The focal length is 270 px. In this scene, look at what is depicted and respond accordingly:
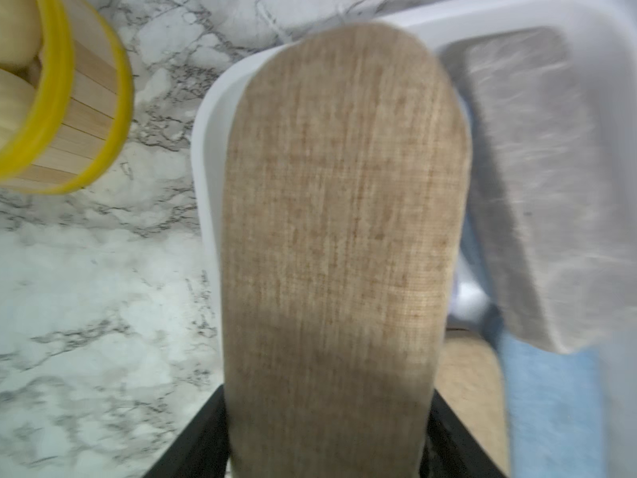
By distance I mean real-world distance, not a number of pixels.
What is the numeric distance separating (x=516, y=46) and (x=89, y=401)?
1.324 feet

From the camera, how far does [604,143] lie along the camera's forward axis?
0.14 m

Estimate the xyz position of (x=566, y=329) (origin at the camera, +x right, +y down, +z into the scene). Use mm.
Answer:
(124, 43, 135)

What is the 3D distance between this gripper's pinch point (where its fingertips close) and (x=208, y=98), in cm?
15.0

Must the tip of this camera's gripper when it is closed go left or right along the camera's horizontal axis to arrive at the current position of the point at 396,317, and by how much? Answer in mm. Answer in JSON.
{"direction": "right", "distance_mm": 20}

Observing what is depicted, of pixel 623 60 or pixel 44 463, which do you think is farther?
pixel 44 463

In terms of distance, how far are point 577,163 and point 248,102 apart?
0.17 m

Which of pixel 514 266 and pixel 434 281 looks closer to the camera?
pixel 434 281

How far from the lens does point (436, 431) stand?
71 millimetres

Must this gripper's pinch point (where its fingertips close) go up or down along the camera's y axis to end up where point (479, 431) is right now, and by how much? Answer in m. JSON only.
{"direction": "down", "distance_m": 0.065}

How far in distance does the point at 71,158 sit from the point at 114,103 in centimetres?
5.1

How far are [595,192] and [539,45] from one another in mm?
76

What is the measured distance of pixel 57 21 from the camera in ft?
0.55

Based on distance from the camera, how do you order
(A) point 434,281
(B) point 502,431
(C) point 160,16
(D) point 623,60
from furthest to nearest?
(C) point 160,16, (B) point 502,431, (D) point 623,60, (A) point 434,281

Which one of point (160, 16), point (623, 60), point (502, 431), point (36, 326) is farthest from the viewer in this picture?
point (36, 326)

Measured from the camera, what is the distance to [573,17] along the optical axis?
0.456 ft

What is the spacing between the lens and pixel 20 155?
17.4cm

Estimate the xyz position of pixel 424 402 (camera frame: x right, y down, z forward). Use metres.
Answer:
(0.026, 0.037, 0.065)

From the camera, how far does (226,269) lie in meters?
0.07

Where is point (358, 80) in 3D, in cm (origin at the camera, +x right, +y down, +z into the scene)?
(0.8, -3.1, 5.7)

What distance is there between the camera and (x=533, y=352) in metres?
0.17

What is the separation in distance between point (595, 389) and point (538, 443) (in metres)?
0.05

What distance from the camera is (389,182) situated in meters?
0.06

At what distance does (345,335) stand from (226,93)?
0.14m

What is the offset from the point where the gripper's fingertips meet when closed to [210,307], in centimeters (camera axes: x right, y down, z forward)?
(-9.2, 0.4, 13.4)

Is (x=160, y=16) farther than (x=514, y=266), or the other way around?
(x=160, y=16)

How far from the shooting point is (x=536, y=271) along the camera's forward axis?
0.442ft
